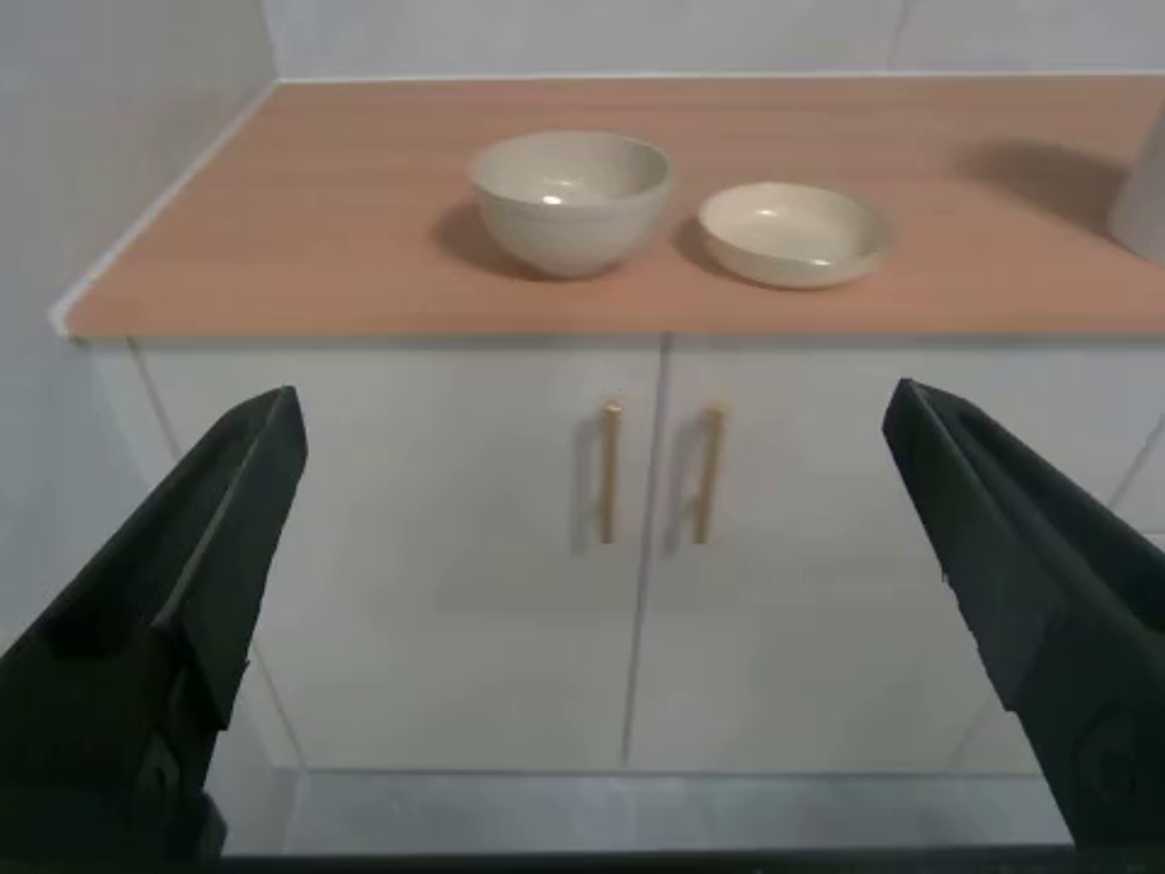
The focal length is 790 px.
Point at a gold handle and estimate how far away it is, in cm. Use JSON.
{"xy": [714, 416], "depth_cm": 56.6}
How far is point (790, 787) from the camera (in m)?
0.993
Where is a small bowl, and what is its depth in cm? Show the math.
Position in the image: (583, 219)
Edges: (479, 205), (663, 205)
Size in pixels = 663 − 479 = 184 px
Physical size ≈ 11.8 cm
Depth = focal length × physical size ÷ size in pixels = 790 × 11.8 ÷ 184 = 50.7 cm
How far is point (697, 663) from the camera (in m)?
0.772
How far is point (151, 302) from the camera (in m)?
0.510
